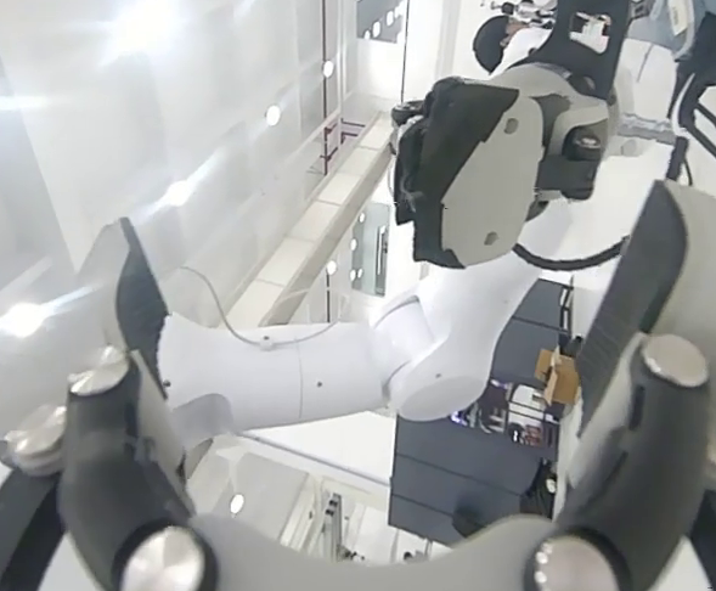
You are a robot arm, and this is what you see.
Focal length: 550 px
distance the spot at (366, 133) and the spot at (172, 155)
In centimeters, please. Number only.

401.0

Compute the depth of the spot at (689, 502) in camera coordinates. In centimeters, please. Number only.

7.0

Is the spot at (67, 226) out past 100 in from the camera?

yes

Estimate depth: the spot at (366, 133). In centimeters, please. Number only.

908.0

